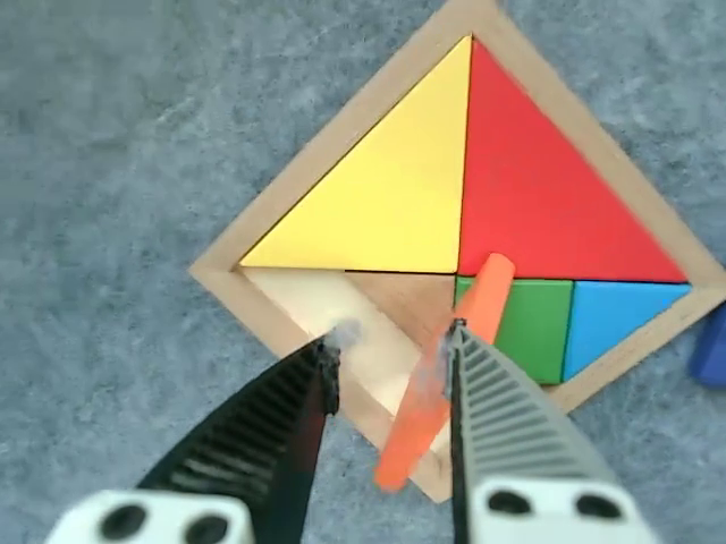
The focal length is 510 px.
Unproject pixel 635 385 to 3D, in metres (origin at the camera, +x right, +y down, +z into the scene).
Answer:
(0.092, 0.038, 0.174)

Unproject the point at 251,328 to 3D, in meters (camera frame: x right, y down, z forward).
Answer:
(-0.037, 0.018, 0.171)

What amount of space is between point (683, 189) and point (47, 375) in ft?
0.740

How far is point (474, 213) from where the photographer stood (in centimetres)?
15.3

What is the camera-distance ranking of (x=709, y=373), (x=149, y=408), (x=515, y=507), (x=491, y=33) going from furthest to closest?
(x=149, y=408) → (x=709, y=373) → (x=491, y=33) → (x=515, y=507)

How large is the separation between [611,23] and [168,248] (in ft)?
0.501

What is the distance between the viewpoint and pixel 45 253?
0.176 meters

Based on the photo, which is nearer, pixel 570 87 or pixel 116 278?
pixel 570 87

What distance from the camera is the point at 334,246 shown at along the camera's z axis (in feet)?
0.523

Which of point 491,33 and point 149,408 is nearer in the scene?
point 491,33

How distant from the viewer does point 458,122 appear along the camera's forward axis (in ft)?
0.482

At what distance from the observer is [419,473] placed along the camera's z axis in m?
0.181

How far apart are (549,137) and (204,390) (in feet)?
0.470

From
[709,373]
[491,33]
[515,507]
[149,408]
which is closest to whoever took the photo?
[515,507]

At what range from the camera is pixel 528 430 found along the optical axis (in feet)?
0.295

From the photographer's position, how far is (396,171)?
15.2 cm

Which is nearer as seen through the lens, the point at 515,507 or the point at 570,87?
the point at 515,507

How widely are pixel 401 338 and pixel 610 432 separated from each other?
3.22 inches

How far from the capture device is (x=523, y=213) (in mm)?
153

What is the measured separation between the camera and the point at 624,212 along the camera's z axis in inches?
5.93

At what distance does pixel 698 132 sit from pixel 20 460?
266 millimetres

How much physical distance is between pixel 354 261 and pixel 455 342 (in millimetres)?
51

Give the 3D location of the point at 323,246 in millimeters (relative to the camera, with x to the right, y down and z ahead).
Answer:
(-12, -9, 160)
